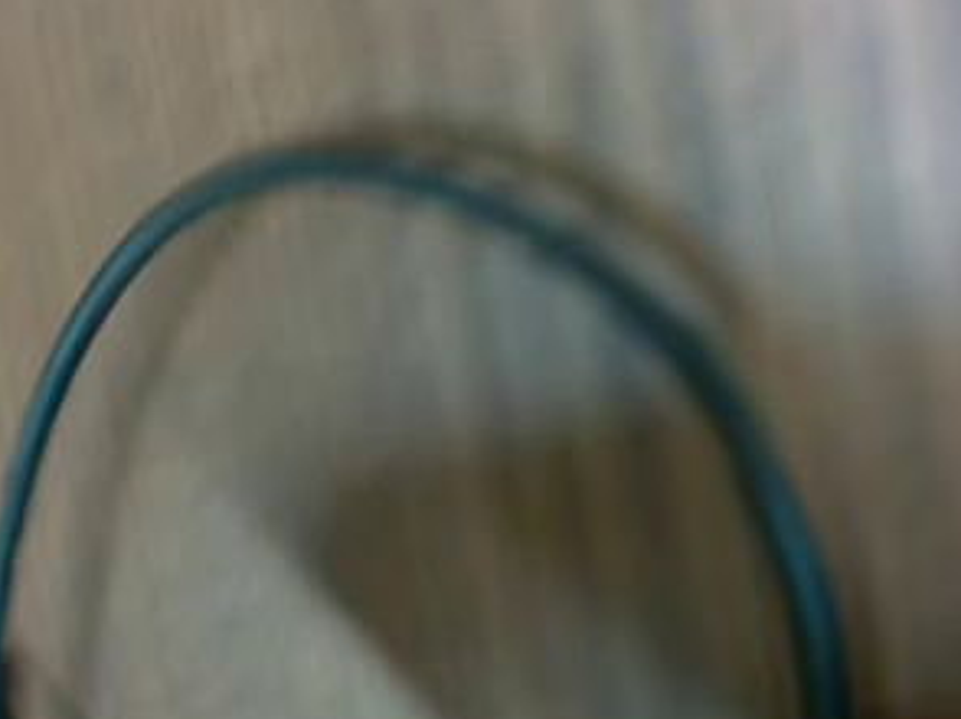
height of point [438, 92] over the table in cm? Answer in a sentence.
It's 0.0 cm up.
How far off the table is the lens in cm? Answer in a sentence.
It's 10.3 cm up.
